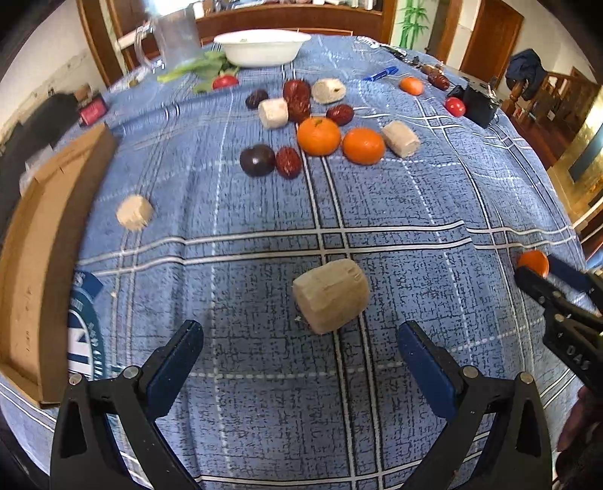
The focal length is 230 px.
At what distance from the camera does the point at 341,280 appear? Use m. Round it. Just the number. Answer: 0.10
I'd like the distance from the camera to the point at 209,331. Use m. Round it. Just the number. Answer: 0.12
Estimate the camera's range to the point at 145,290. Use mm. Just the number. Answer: 130
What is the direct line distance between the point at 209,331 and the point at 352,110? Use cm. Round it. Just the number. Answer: 22
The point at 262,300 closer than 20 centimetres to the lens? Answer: Yep.
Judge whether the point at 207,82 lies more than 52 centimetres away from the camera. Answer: Nope.
